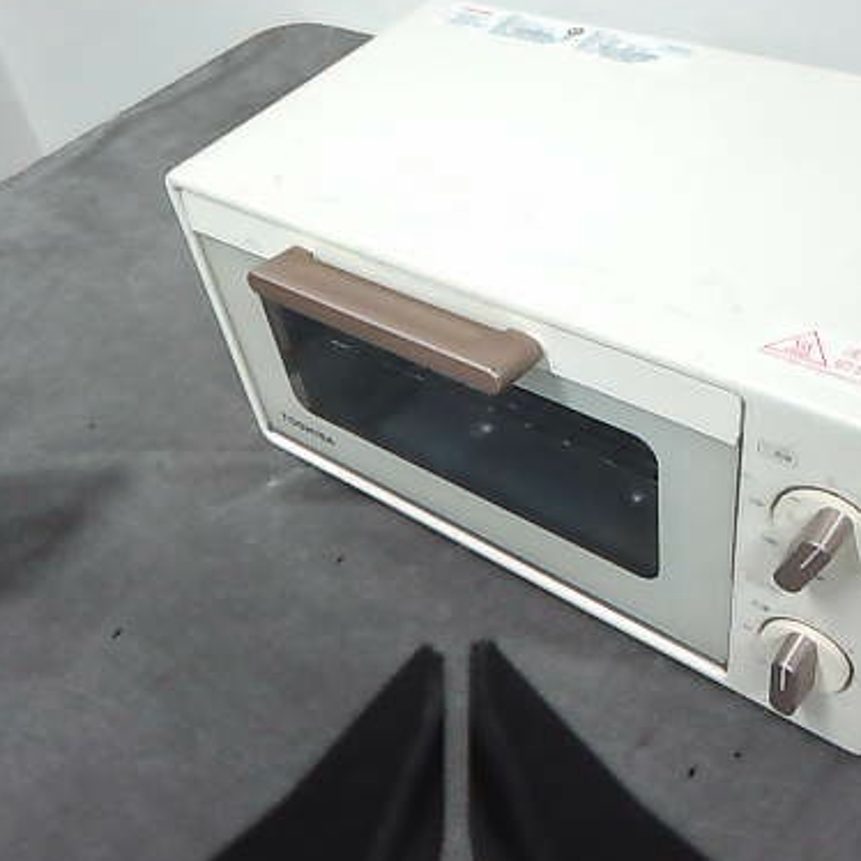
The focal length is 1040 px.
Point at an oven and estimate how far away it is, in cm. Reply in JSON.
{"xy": [661, 318], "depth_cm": 35.9}
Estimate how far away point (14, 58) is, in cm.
146.5
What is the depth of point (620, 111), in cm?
46.5
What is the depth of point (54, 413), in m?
0.692
